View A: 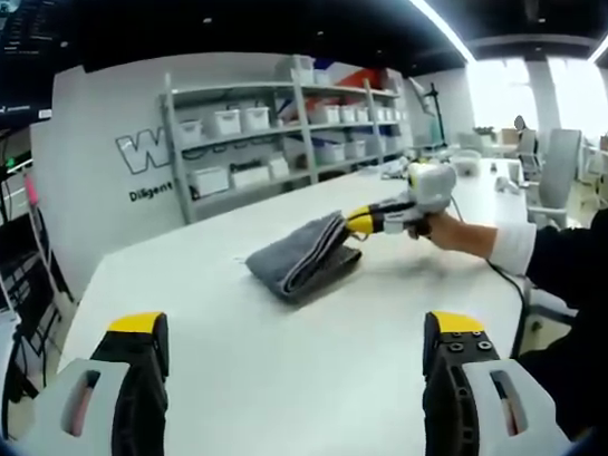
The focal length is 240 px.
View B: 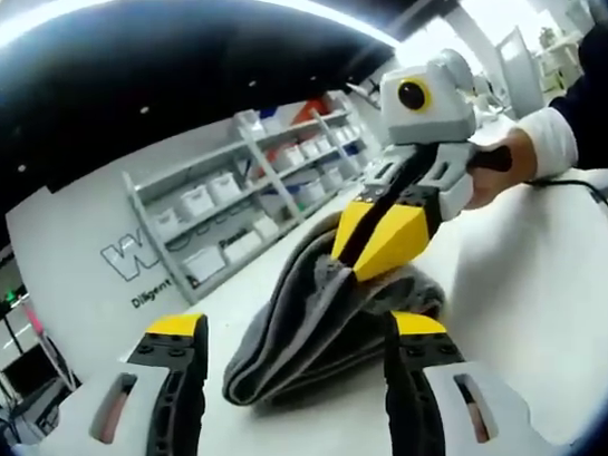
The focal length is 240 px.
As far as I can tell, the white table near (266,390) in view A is 22.0 centimetres from the camera.
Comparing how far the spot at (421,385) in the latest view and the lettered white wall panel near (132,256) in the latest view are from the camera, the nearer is the spot at (421,385) in the latest view.
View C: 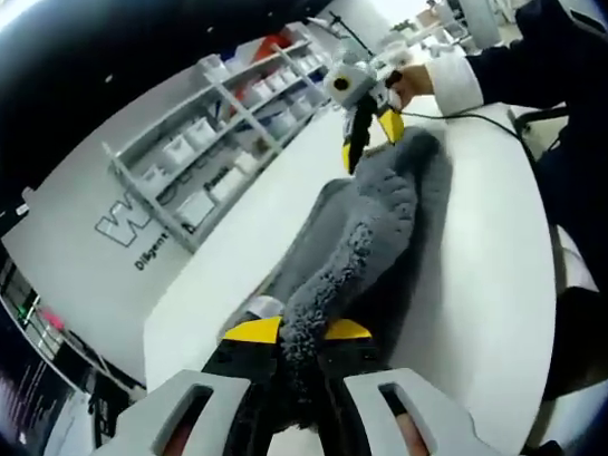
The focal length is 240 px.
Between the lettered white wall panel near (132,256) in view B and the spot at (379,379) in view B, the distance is 274.6 centimetres.
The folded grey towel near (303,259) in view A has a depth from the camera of 38.7 centimetres.
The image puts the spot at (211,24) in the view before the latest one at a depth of 155.6 centimetres.
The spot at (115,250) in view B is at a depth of 197.7 centimetres.
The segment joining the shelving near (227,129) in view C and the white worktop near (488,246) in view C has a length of 262.6 centimetres.
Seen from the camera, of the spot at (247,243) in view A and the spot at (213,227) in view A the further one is the spot at (213,227) in view A.
